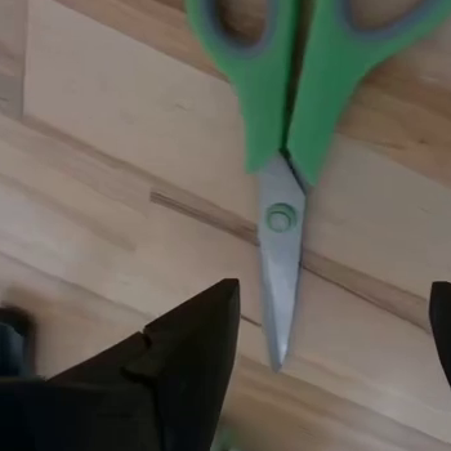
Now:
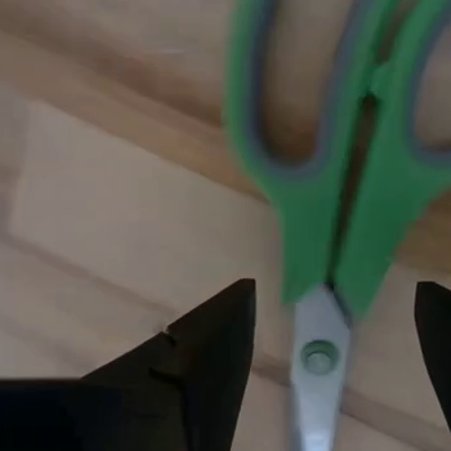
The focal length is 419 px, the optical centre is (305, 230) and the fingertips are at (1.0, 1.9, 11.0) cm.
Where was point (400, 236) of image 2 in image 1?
[340, 109]
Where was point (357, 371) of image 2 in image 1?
[315, 233]
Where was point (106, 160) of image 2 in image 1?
[94, 46]
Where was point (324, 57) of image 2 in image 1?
out of view
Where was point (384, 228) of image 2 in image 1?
[325, 102]
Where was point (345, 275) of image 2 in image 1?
[296, 147]
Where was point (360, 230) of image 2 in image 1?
[305, 104]
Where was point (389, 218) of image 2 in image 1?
[329, 93]
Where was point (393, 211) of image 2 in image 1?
[332, 87]
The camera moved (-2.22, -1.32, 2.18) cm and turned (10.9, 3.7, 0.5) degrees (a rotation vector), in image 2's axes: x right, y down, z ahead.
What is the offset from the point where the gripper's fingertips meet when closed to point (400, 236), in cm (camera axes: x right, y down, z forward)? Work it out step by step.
Same point in image 1: (340, 109)
Lens distortion: small
With the camera's turn undone = (340, 109) rotated by (-10.9, -3.7, -0.5) degrees = (311, 192)
Disparity in x = 311 - 400 = -89 px
Pixels from centre = 311 - 305 = 6 px
Depth = (focal length * move right - pixels from centre * move ahead) / disparity = (419 * (-2.22) - 6 * 2.18) / (-89) = (-930.18 - 13.08) / (-89) = -943.26 / (-89) = 10.6 cm
Right of the camera = (x - centre x) * depth / focal length = (400 - 305) * 10.6 / 419 = 2.4 cm
Down from the camera = (y - centre y) * depth / focal length = (236 - 230) * 10.6 / 419 = 0.2 cm
Offset = (right, down, depth) - fingertips = (2.4, 0.2, 10.6) - (1.0, 1.9, 11.0) = (1.4, -1.7, -0.4) cm
Between the fingers? maybe
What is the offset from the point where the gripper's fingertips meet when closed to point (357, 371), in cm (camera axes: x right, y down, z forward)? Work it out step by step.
Same point in image 1: (315, 233)
Lens distortion: small
With the camera's turn undone = (315, 233) rotated by (-10.9, -3.7, -0.5) degrees = (288, 314)
Disparity in x = 288 - 357 = -69 px
Pixels from centre = 288 - 305 = -17 px
Depth = (focal length * move right - pixels from centre * move ahead) / disparity = (419 * (-2.22) - (-17) * 2.18) / (-69) = (-930.18 - (-37.06)) / (-69) = -893.12 / (-69) = 12.9 cm
Right of the camera = (x - centre x) * depth / focal length = (357 - 305) * 12.9 / 419 = 1.6 cm
Down from the camera = (y - centre y) * depth / focal length = (371 - 230) * 12.9 / 419 = 4.3 cm
Offset = (right, down, depth) - fingertips = (1.6, 4.3, 12.9) - (1.0, 1.9, 11.0) = (0.6, 2.4, 1.9) cm
Between the fingers? no
